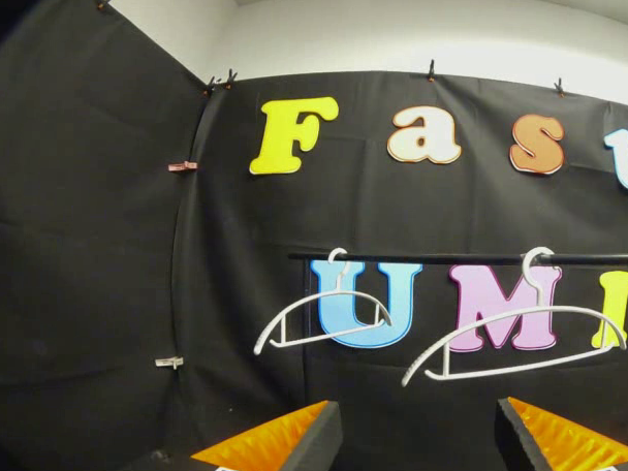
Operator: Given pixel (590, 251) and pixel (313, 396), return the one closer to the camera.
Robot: Pixel (590, 251), by the look of it.
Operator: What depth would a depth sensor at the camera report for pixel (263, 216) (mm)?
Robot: About 1033 mm from the camera.
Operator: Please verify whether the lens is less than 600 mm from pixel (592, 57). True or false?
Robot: False.
